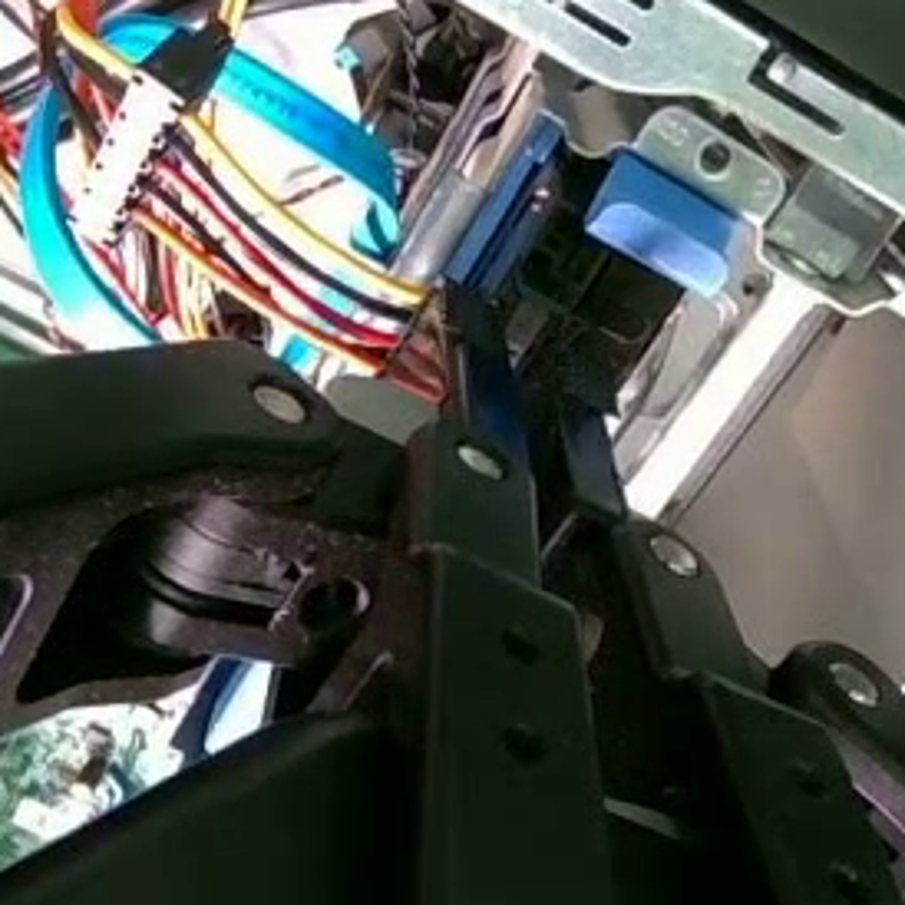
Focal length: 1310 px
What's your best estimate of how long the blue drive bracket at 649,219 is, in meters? 0.016
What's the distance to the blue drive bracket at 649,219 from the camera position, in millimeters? 144
